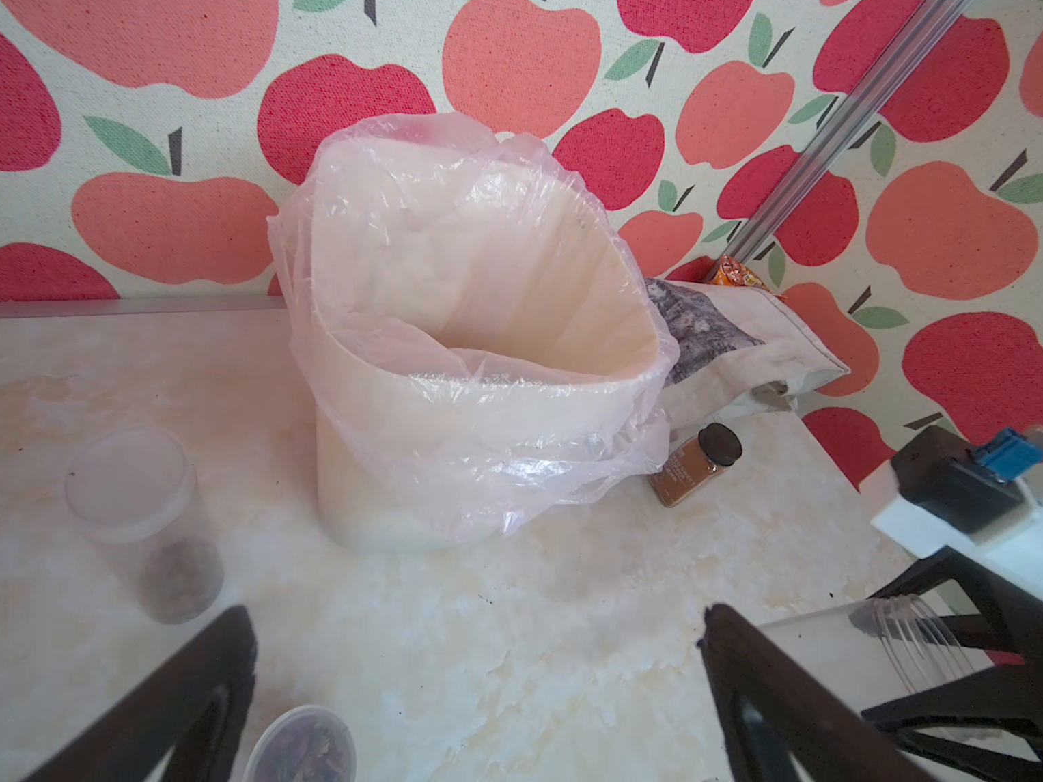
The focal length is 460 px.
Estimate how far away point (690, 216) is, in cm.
76.0
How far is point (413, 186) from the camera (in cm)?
31.7
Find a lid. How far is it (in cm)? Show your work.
Position in the image: (131, 481)
Endpoints: (108, 435), (151, 535)
Size in pixels = sqrt((151 - 108)^2 + (535 - 435)^2) = 109 px
True size ≈ 5.5 cm
Distance = focal length * true size / size in pixels = 460 * 5.5 / 109 = 23.2 cm
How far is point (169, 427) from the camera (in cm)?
42.4
